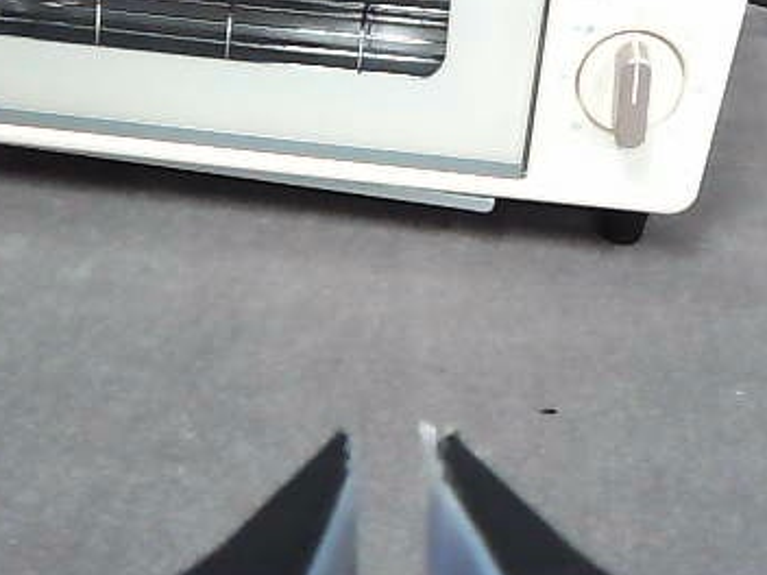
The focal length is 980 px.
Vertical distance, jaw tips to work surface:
118 mm
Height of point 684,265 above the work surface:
0 mm
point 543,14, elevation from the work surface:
99 mm
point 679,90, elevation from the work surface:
78 mm
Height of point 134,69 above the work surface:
60 mm
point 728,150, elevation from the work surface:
0 mm
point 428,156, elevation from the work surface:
38 mm
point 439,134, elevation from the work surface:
48 mm
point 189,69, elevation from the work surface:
63 mm
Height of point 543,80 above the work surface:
76 mm
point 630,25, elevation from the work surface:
100 mm
